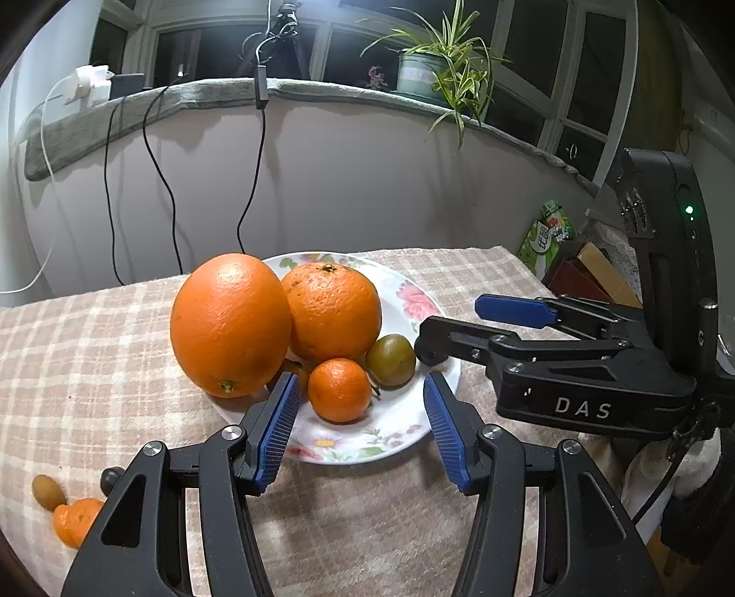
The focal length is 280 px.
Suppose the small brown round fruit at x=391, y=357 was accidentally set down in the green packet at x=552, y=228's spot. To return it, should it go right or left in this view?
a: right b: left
b
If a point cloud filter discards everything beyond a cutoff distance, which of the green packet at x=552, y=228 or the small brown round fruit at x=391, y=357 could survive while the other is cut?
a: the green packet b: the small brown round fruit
b
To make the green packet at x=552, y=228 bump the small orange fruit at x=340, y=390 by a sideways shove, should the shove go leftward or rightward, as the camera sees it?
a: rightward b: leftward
b
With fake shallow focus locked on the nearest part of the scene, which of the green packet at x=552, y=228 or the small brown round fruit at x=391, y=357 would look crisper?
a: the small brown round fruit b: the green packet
a
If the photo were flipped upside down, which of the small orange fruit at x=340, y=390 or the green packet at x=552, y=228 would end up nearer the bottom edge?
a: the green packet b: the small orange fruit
a
